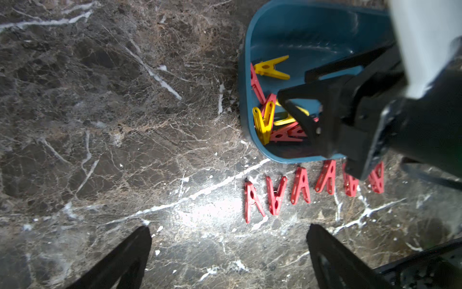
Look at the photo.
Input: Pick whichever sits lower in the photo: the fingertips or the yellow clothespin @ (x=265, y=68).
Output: The fingertips.
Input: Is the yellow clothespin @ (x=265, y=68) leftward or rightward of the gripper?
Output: Right.
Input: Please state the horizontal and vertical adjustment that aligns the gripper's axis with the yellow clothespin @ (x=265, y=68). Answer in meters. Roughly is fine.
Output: Right by 0.05 meters; up by 0.07 meters.
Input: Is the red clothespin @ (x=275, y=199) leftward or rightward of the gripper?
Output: Right.
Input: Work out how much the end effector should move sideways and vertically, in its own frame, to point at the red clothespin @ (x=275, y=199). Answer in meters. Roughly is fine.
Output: Right by 0.07 meters; down by 0.09 meters.
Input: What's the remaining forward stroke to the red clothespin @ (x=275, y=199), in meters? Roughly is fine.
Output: 0.12 meters.
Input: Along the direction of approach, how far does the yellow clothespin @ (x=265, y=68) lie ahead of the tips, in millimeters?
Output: 179 millimeters.
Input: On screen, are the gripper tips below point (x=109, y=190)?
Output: Yes.
